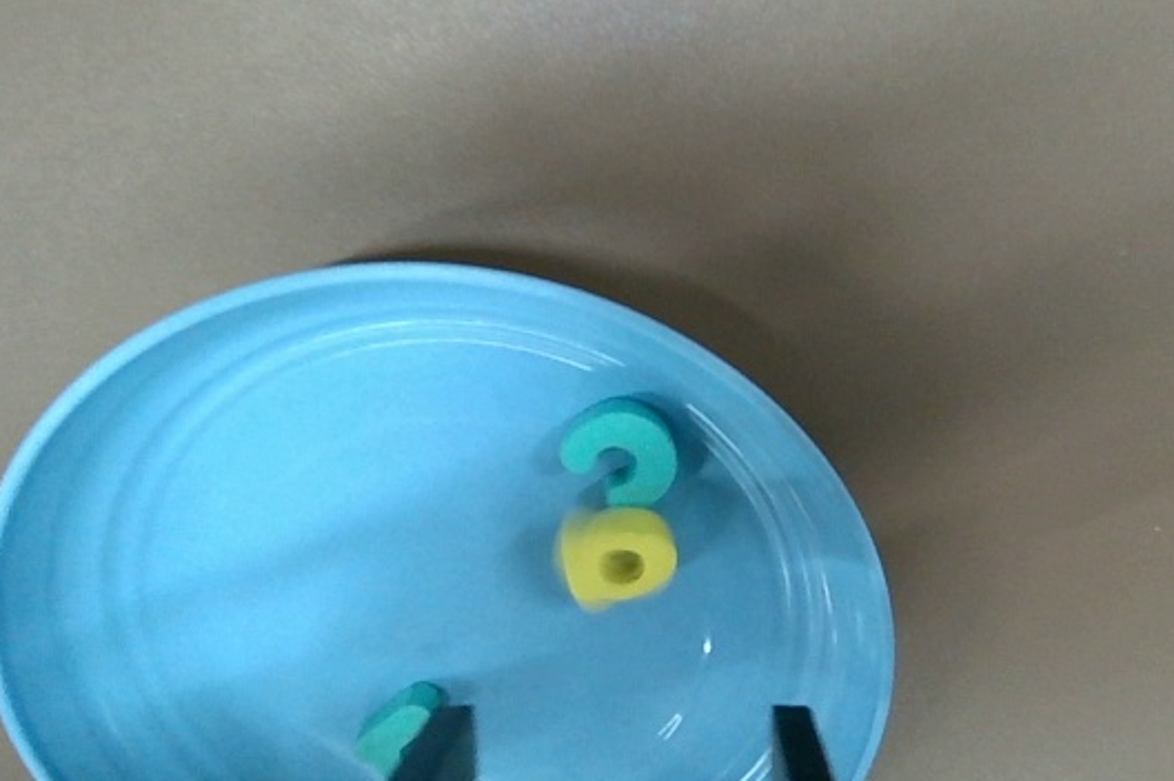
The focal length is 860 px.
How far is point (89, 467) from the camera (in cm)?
17.4
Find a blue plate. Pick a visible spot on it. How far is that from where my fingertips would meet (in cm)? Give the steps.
Where the fingertips would meet: pixel (620, 747), depth ≈ 16.4 cm
Blue plate: pixel (225, 544), depth ≈ 19.2 cm
Forward = object depth - fingertip depth = 19.2 - 16.4 = 2.8 cm
Right of the fingertips ≈ -9.1 cm
Down from the fingertips ≈ -3.5 cm
Straight-line distance = sqrt(forward^2 + right^2 + down^2) = sqrt(2.8^2 + (-9.1)^2 + (-3.5)^2) = 10.1 cm
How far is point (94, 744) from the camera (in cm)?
19.7
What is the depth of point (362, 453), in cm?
18.6
